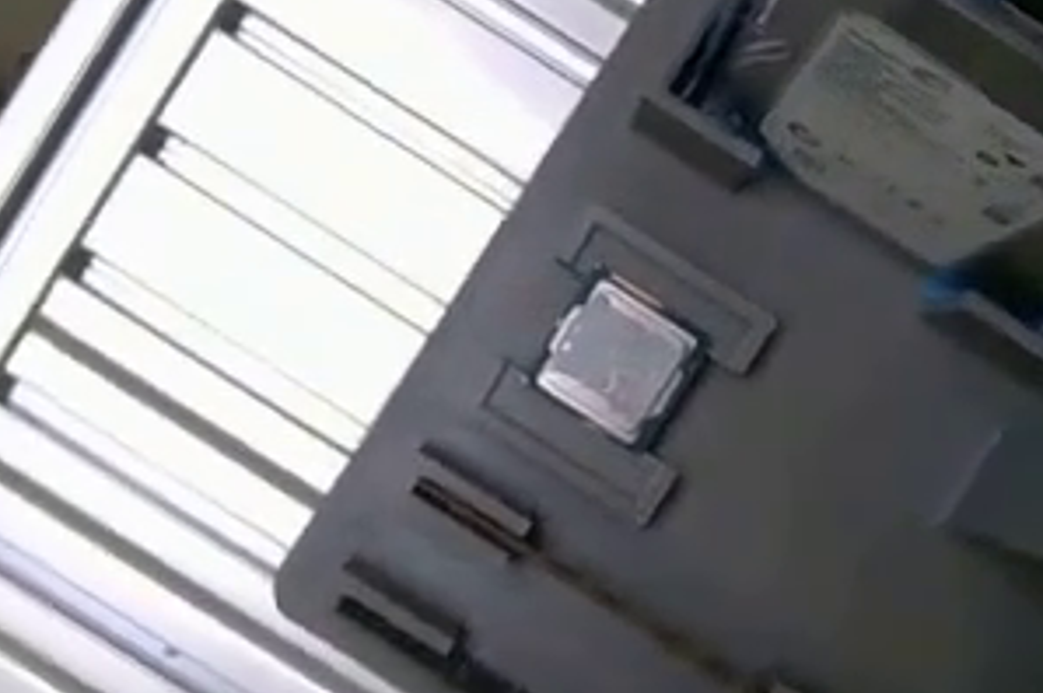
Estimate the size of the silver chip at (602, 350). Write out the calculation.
True size: about 3.6 cm
Opposite edges: (560, 322), (676, 400)
Size in pixels = sqrt((676 - 560)^2 + (400 - 322)^2) = 140 px
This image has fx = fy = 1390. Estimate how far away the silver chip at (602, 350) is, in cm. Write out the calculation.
Distance = focal length * true size / size in pixels = 1390 * 3.6 / 140 = 35.7 cm
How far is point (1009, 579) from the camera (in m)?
0.37
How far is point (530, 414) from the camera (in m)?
0.36
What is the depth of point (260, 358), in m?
0.38
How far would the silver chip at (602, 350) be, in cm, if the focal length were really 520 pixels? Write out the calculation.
Distance = focal length * true size / size in pixels = 520 * 3.6 / 140 = 13.4 cm
